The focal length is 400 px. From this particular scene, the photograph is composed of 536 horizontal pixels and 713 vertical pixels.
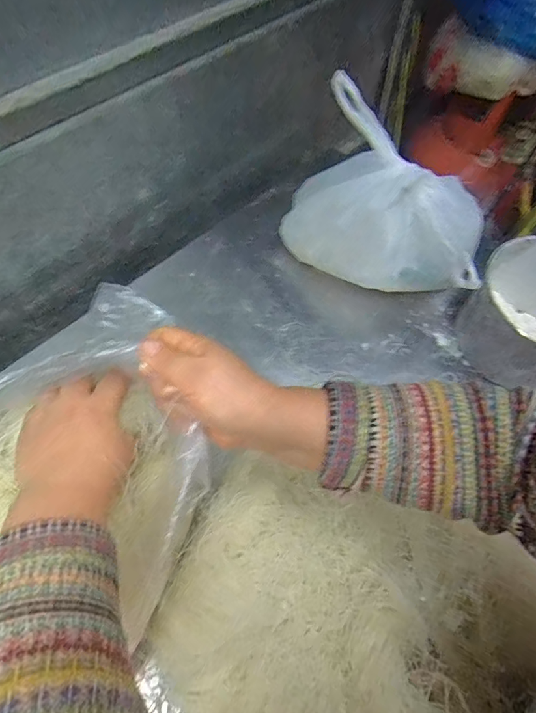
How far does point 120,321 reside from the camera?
31.9 cm

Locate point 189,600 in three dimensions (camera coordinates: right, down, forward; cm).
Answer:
(-6.7, 20.8, 33.6)

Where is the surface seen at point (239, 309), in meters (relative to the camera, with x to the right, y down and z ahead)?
(-0.041, -0.068, 0.578)

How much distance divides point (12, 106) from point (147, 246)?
0.850 feet

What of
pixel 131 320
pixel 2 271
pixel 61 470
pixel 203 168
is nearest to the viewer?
pixel 61 470

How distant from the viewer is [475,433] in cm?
27.3

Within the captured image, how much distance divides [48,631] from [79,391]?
185mm

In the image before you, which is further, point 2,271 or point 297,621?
point 2,271

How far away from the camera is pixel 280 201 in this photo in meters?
0.741

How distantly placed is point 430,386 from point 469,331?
0.280 m

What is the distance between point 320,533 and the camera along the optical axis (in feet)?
1.213

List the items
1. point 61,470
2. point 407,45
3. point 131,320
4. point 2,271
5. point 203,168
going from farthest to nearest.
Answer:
point 407,45 → point 203,168 → point 2,271 → point 131,320 → point 61,470

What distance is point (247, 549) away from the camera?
0.346 m

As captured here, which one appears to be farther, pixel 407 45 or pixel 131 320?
pixel 407 45

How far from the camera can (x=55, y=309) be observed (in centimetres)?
59.2

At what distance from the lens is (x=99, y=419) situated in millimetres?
320

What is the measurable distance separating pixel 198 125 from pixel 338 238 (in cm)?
28.2

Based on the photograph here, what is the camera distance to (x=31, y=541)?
0.746 ft

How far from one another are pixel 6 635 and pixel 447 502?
0.273 m

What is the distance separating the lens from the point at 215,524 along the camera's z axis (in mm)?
368

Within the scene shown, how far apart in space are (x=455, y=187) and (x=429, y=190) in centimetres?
7.4

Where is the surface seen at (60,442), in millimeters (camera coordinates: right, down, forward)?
(-156, 65, 299)

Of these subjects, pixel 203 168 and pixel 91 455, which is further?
pixel 203 168
